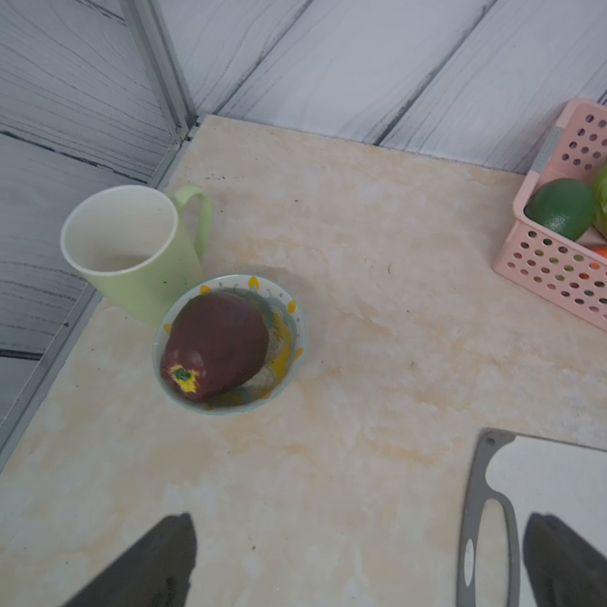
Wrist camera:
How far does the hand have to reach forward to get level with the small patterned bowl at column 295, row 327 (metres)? 0.198
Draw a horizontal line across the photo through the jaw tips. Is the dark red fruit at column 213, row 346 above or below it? above
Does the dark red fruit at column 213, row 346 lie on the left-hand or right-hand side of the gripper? left
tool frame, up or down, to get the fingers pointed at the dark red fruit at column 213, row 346 down
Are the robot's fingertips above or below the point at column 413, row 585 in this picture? above
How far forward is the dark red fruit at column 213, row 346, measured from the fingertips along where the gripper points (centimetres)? 15.7
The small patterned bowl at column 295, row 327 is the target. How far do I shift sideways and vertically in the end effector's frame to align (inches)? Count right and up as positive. (-1.5, -2.2)
